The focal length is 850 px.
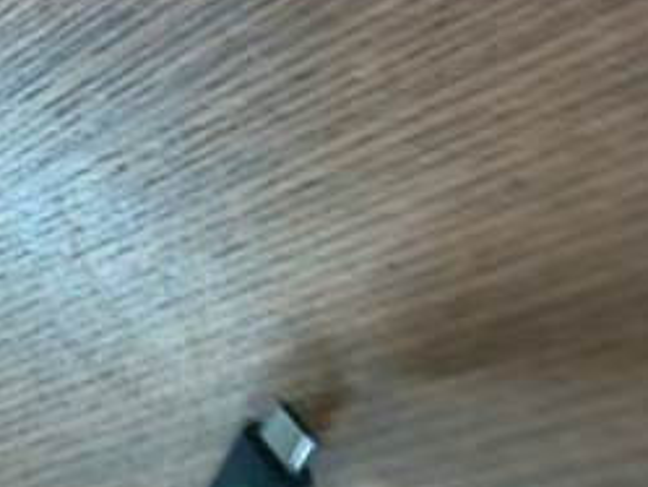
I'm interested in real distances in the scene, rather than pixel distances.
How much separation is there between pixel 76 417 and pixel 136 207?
0.124ft

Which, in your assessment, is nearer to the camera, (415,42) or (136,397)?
(415,42)

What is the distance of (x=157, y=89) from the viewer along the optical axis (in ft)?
0.384

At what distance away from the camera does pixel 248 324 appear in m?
0.121

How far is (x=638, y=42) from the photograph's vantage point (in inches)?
4.00

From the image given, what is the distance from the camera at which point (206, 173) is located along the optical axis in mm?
118

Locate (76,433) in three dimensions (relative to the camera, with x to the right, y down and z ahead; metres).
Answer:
(-0.040, 0.031, 0.133)

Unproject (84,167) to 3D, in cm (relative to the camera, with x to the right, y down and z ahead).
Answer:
(-3.6, -1.1, 12.3)

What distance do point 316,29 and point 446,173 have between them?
0.080 feet

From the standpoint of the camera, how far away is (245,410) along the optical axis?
0.407 ft

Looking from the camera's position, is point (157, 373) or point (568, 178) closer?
point (568, 178)

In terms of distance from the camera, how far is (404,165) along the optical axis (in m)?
0.111

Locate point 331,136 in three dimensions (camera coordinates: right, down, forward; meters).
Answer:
(0.000, -0.014, 0.112)

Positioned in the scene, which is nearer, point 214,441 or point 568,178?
point 568,178

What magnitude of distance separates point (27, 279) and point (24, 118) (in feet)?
0.085

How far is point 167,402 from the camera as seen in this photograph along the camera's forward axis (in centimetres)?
12.7

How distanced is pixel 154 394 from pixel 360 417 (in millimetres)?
32

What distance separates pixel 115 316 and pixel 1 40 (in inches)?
1.79

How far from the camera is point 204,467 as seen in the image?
128 millimetres

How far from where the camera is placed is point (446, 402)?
4.56 inches
